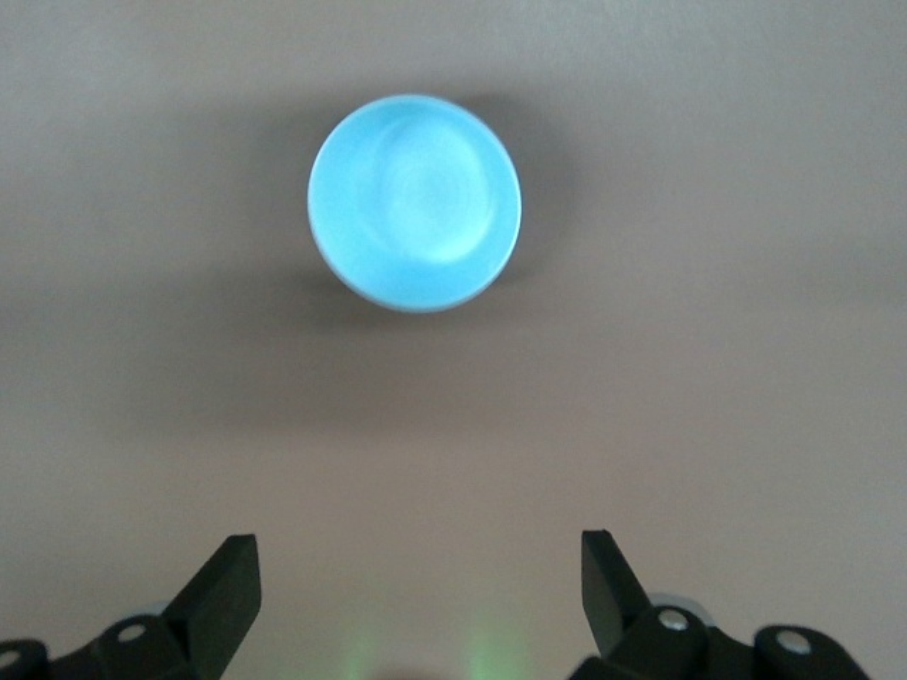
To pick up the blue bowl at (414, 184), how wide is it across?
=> About 12.4 centimeters.
